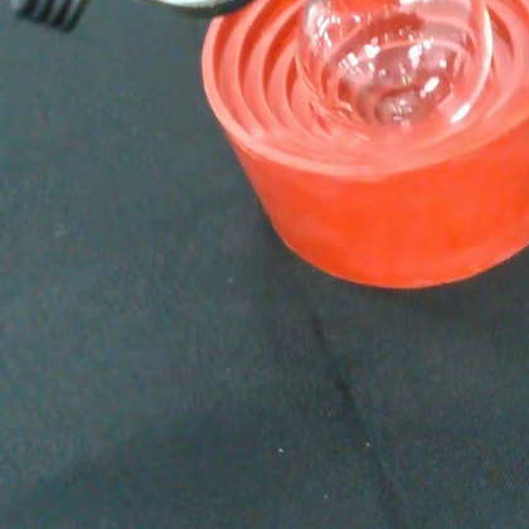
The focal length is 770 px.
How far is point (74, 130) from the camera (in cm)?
26.7
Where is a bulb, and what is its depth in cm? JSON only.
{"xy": [396, 40], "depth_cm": 17.9}
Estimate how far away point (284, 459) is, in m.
0.183
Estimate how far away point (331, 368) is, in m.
0.193
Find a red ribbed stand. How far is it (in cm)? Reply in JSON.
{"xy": [428, 207], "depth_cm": 17.2}
